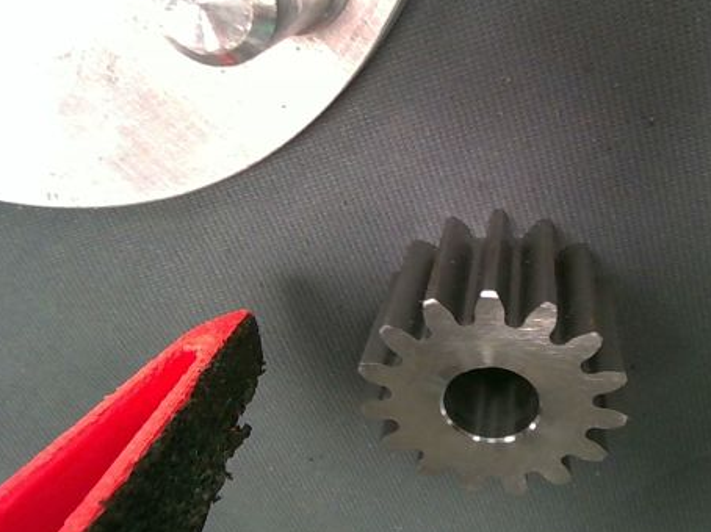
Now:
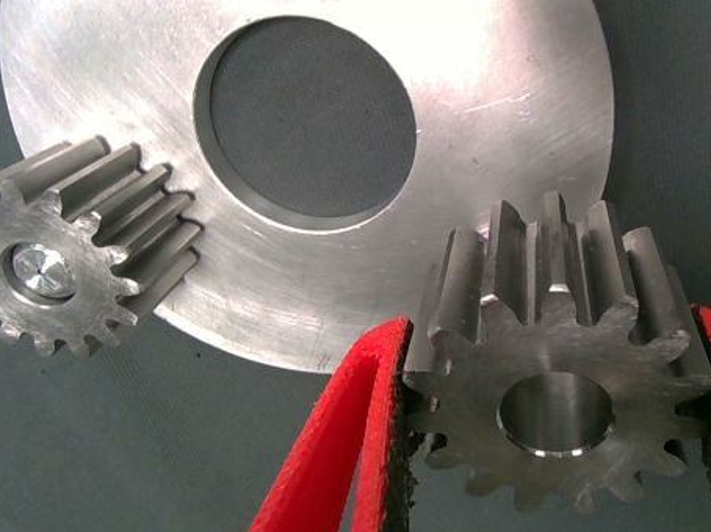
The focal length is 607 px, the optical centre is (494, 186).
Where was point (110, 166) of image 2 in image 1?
out of view
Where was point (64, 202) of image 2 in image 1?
out of view
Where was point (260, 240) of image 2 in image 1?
out of view
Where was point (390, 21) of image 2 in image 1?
out of view
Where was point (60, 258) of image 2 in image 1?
out of view
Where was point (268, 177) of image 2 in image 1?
out of view
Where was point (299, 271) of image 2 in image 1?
out of view
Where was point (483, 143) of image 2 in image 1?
out of view
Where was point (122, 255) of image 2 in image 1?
out of view
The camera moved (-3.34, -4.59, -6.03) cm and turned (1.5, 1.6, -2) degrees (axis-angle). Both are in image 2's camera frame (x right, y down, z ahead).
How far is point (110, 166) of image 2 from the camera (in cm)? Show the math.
In image 1: out of view, so can't triangulate
Depth by eye ≈ 12.5 cm
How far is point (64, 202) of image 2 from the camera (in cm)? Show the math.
In image 1: out of view, so can't triangulate
Depth by eye ≈ 11.2 cm
